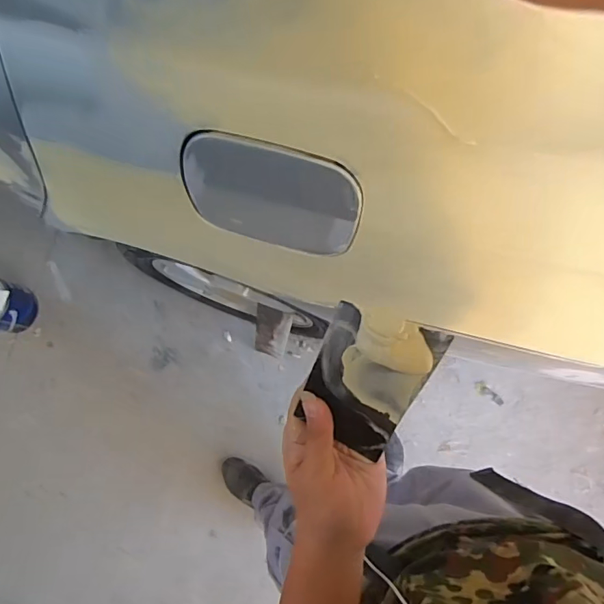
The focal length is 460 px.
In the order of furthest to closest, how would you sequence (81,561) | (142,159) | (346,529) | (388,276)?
(81,561), (388,276), (142,159), (346,529)

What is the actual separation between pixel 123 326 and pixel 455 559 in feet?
4.213

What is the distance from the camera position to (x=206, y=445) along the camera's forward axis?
134.9 centimetres

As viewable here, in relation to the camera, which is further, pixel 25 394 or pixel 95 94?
pixel 25 394

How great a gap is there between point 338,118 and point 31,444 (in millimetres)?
1422

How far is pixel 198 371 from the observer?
1.357 meters

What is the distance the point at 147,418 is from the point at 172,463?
0.157 meters

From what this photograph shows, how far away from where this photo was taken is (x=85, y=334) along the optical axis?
1414 mm

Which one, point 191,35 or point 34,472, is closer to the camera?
point 191,35

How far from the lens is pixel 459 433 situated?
1.304 meters

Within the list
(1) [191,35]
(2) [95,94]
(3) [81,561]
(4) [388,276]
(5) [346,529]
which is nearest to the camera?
(5) [346,529]

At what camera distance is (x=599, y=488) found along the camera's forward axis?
4.262 ft

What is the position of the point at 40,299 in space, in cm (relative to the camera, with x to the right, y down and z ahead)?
(-78.4, -0.5, 133.4)

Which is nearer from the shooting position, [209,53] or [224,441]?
[209,53]

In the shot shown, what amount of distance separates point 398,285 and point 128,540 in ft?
4.034

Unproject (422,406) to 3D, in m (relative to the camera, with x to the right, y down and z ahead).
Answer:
(0.335, 0.300, 1.315)

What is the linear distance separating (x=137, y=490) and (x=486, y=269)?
1.254m

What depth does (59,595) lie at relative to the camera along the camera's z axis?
4.099 ft

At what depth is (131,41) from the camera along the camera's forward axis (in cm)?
39.1

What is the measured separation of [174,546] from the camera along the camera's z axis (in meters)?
1.305

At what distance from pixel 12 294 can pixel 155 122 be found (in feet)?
3.304

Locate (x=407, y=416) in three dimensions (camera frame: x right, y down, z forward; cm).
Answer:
(29.3, 32.8, 130.7)

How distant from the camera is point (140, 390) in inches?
53.27
